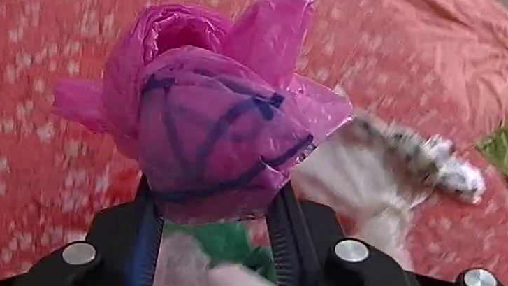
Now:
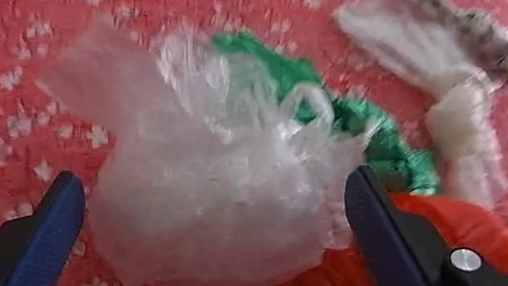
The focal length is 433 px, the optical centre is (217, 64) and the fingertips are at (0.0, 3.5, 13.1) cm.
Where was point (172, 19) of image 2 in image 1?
[116, 159]
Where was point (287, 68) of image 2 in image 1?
[220, 233]
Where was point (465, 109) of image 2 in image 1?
[380, 240]
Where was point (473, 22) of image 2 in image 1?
[400, 142]
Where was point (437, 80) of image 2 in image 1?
[360, 209]
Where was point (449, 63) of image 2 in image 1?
[373, 190]
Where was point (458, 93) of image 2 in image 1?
[374, 226]
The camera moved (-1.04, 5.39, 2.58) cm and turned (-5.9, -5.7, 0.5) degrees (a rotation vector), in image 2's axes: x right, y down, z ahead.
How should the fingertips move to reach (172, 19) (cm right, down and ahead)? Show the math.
Match in image 1: (116, 159)
Lens distortion: small
With the camera's turn undone = (116, 159) rotated by (5.9, 5.7, -0.5) degrees = (162, 113)
Shift in y = 113 - 19 = 94 px
Pixels from centre = 113 - 64 = 49 px
Depth = (focal length × move down - pixels from centre × move ahead) / shift = (433 × 5.39 - 49 × 2.58) / 94 = (2333.87 - 126.42) / 94 = 2207.45 / 94 = 23.5 cm
Right of the camera = (x - centre x) × depth / focal length = (172 - 217) × 23.5 / 433 = -2.4 cm
Down from the camera = (y - centre y) × depth / focal length = (19 - 64) × 23.5 / 433 = -2.4 cm
Offset = (right, down, depth) - fingertips = (-2.4, -2.4, 23.5) - (0.0, 3.5, 13.1) = (-2.4, -5.9, 10.4) cm
Between the fingers? no
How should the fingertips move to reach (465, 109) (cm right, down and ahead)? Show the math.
Match in image 1: (380, 240)
Lens distortion: too large to triangulate
Depth ≈ 19.4 cm
Right of the camera ≈ 12.7 cm
Down from the camera ≈ 2.3 cm
Offset = (right, down, depth) - fingertips = (12.7, 2.3, 19.4) - (0.0, 3.5, 13.1) = (12.7, -1.2, 6.3) cm
Between the fingers? no
